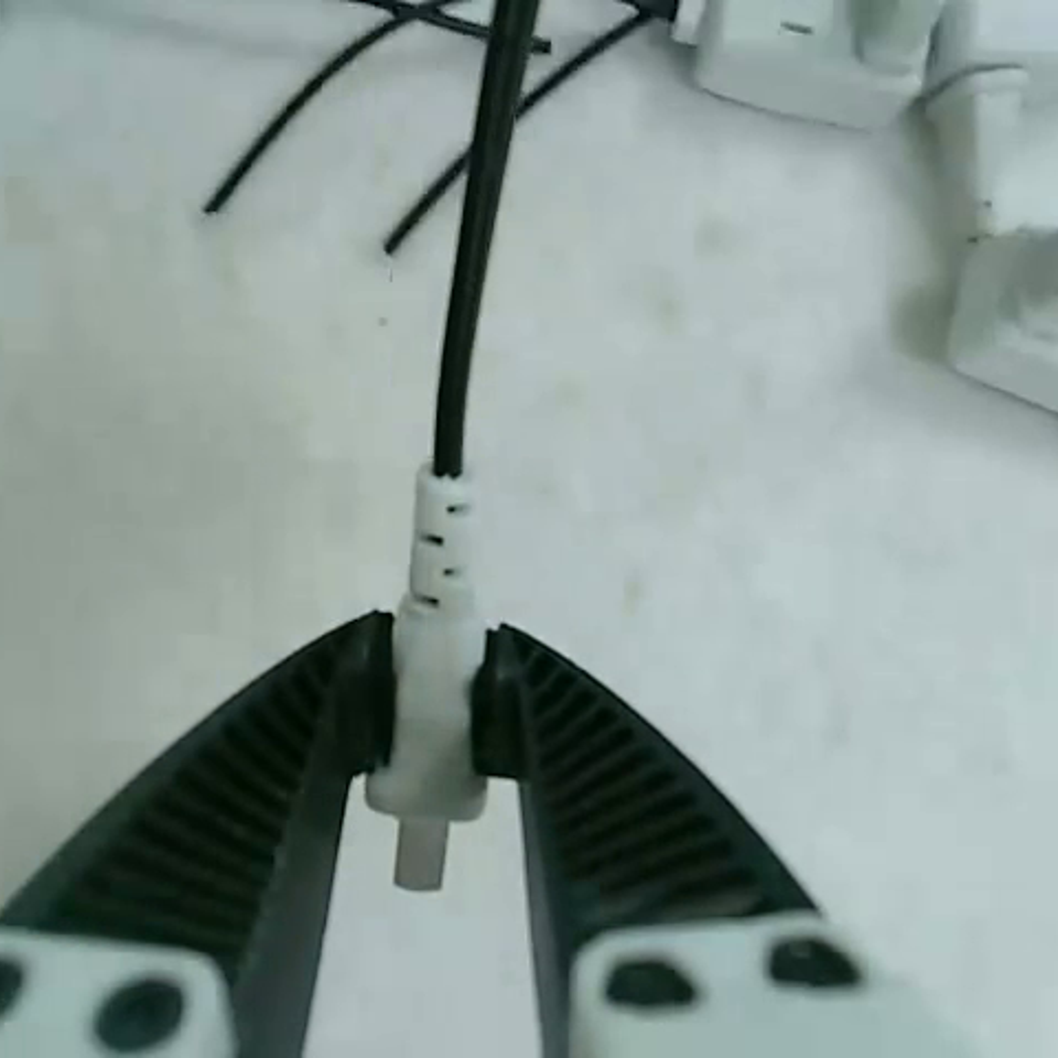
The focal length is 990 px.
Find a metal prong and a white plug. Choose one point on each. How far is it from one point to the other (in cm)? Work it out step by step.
Metal prong: pixel (422, 849), depth ≈ 13.6 cm
White plug: pixel (818, 60), depth ≈ 23.1 cm
Offset in the image plane ≈ 17.5 cm
Depth offset = 23.1 − 13.6 = 9.5 cm
Straight-line distance = √(offset in the image plane² + depth offset²) = √(17.5² + 9.5²) = 19.9 cm
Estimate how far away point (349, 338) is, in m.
0.233
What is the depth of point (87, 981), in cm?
7.2
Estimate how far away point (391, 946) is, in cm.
21.4
